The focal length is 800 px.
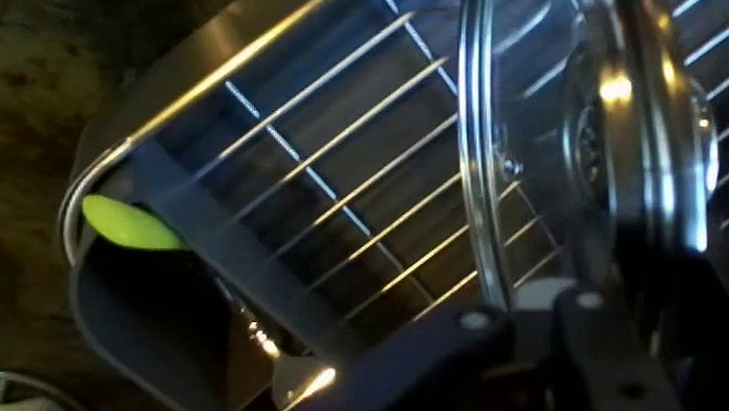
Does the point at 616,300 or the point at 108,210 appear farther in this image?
the point at 108,210

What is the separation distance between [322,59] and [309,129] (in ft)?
0.124

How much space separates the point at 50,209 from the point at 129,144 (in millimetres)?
158

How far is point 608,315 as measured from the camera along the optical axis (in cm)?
12.0

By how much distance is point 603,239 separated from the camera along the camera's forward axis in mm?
146

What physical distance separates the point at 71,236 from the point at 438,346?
0.239m

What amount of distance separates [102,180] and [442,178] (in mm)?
187

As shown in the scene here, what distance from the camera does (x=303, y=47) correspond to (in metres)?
0.403

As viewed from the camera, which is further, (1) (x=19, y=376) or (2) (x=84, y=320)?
(1) (x=19, y=376)

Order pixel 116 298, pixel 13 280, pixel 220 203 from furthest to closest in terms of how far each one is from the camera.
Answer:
pixel 13 280 → pixel 220 203 → pixel 116 298

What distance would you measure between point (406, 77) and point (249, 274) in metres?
0.136

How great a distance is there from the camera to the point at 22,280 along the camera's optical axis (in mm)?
478

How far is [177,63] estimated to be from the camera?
36.8 cm

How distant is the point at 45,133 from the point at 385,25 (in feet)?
0.602

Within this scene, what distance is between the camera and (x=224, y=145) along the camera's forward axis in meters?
0.413

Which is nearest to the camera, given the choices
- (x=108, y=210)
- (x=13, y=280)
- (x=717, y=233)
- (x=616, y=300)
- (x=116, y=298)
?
(x=616, y=300)

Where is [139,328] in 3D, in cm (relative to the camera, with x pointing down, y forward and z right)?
(4.9, 34.4, -8.9)

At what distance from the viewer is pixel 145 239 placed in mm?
284

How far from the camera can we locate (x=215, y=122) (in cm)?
40.7

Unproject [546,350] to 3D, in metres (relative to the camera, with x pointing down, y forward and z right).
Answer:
(0.022, 0.122, 0.028)

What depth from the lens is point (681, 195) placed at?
0.444 feet

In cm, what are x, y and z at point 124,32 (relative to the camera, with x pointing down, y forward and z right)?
(-8.7, 42.5, -11.8)
